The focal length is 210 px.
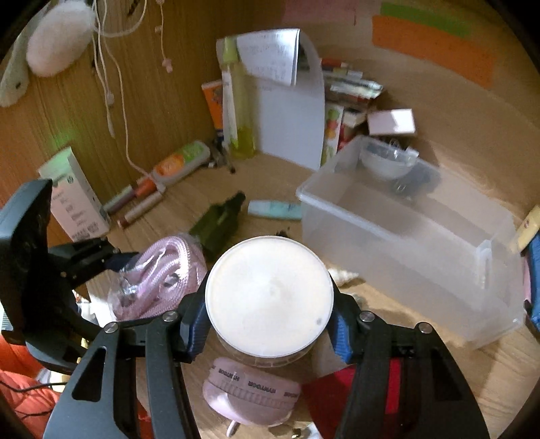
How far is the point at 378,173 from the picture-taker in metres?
0.258

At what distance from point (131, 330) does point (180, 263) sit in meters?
0.075

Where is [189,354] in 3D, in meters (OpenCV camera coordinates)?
(-0.029, 0.048, 0.061)

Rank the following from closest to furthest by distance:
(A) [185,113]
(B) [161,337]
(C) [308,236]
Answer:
(B) [161,337] < (C) [308,236] < (A) [185,113]

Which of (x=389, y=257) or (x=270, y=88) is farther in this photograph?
(x=270, y=88)

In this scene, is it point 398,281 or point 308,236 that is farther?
point 308,236

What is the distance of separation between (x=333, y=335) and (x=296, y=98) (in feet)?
0.929

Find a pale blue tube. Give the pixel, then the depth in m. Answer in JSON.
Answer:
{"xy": [275, 209], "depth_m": 0.246}

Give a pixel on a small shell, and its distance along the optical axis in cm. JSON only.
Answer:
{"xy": [342, 275], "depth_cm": 18.0}

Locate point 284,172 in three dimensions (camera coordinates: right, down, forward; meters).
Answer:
(0.027, -0.081, 0.316)

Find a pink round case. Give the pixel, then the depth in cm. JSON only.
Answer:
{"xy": [249, 392], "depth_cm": 8.5}

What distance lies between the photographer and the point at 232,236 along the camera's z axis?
9.29 inches

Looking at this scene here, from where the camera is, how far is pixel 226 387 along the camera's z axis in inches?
3.35

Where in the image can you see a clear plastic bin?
(422, 250)

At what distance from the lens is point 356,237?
0.508 feet

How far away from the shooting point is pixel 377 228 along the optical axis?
0.136 metres

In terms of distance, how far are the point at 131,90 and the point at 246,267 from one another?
0.321 metres

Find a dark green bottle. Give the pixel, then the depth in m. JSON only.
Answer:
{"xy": [219, 223], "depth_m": 0.212}

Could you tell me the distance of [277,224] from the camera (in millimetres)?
244

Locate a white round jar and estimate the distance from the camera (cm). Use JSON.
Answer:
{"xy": [268, 297], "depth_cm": 8.4}

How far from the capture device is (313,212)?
0.569 ft

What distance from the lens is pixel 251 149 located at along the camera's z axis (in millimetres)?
350

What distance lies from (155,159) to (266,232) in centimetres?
24.1
